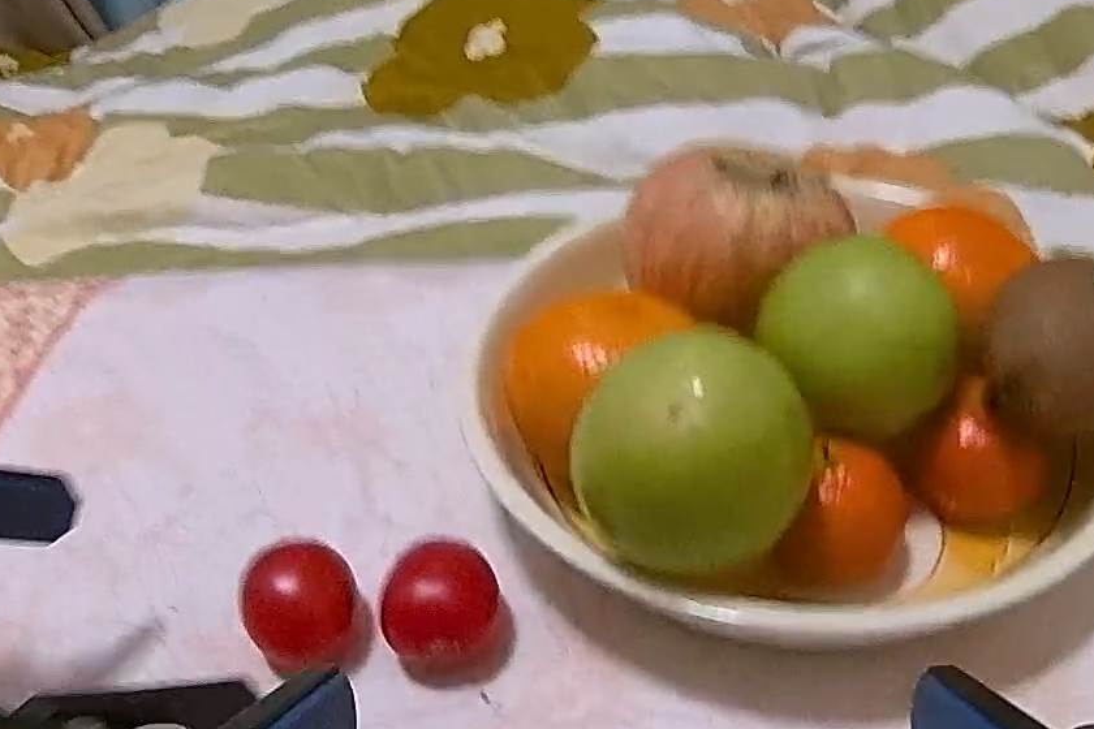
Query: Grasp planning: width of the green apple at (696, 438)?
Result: About 2 in across.
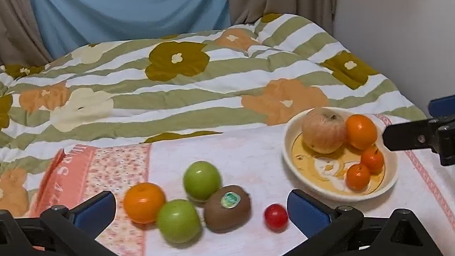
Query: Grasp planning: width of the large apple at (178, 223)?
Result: About 2 in across.
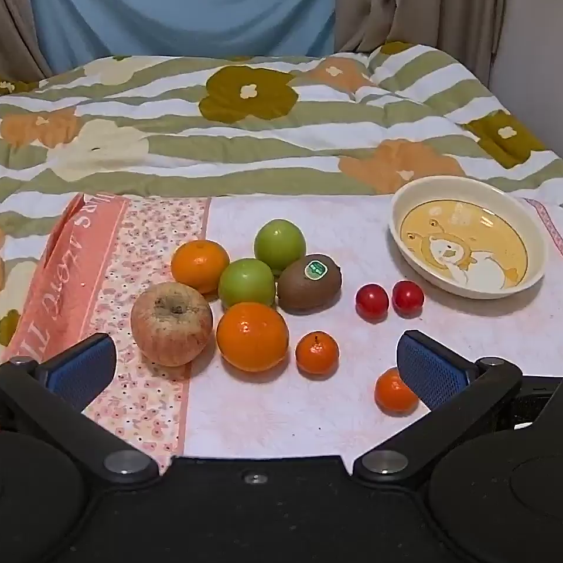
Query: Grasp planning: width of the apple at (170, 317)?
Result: About 3 in across.
